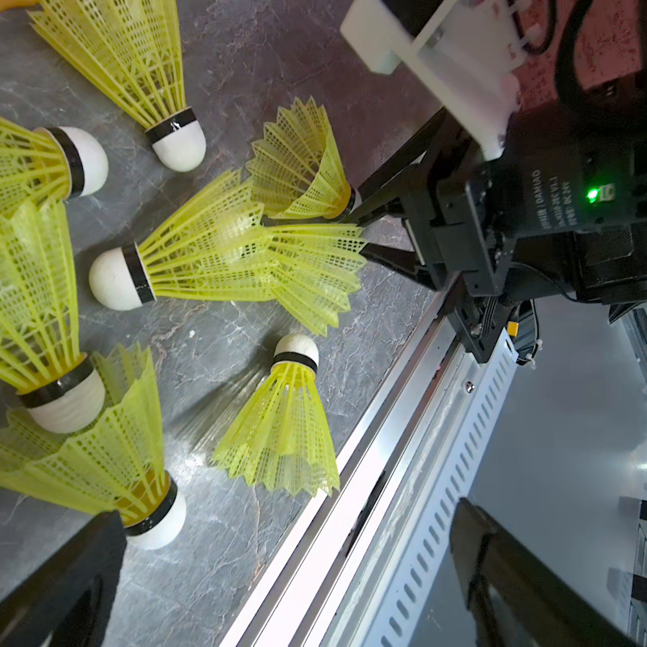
- How far do the fingertips need to slide left or right to match up with the shuttlecock at x=115, y=39?
- Best guess: 0.073 m to the left.
- Suppose you drive the end effector forward by 0.052 m. Would you still come up short of the shuttlecock at x=115, y=39?
- Yes.
